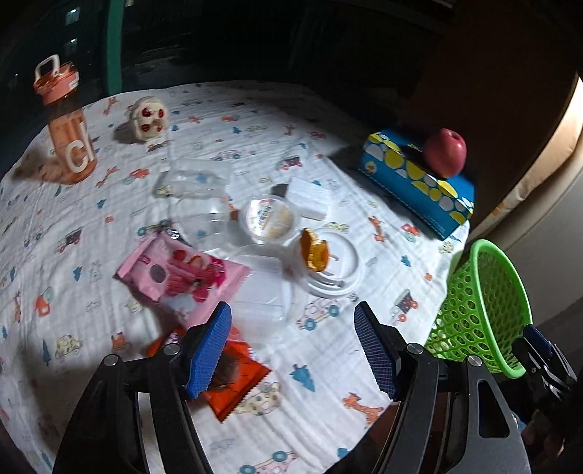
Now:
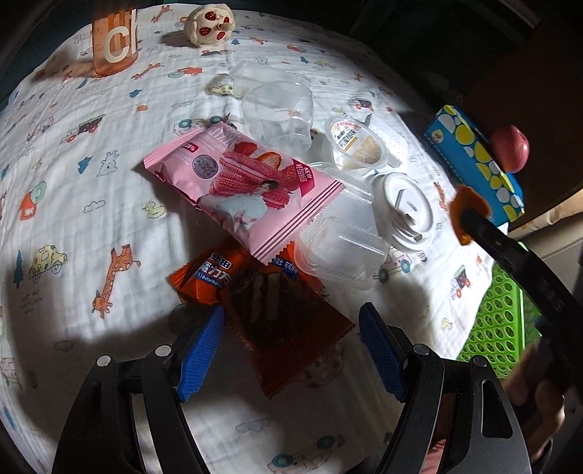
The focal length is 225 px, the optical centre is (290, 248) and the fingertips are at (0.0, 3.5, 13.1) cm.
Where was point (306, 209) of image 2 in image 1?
[222, 297]
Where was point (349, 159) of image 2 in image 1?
[265, 236]
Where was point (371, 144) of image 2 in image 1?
[286, 213]
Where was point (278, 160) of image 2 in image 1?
[200, 262]
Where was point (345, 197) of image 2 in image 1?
[253, 278]
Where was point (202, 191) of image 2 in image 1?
[159, 293]
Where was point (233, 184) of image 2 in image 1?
[176, 285]
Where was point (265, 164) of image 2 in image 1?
[193, 266]
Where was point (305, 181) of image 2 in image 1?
[219, 276]
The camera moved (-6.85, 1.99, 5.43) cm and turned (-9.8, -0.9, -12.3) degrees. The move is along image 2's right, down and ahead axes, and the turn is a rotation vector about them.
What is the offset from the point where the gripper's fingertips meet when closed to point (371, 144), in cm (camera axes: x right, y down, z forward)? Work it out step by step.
In image 1: (286, 213)
Lens distortion: too large to triangulate
Depth by eye ≈ 19.6 cm
Right of the camera ≈ 8.0 cm
Down from the camera ≈ -10.3 cm
Offset = (right, down, depth) − fingertips = (8.0, -10.3, 19.6) − (0.0, 3.5, 13.1) = (8.0, -13.8, 6.5) cm
Between the fingers? no
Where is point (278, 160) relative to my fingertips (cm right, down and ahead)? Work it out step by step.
In image 1: (200, 262)
Lens distortion: too large to triangulate
Depth by eye ≈ 14.2 cm
Right of the camera ≈ -0.9 cm
Down from the camera ≈ -5.8 cm
Offset = (right, down, depth) − fingertips = (-0.9, -5.8, 14.2) − (0.0, 3.5, 13.1) = (-0.9, -9.3, 1.1) cm
Between the fingers? no
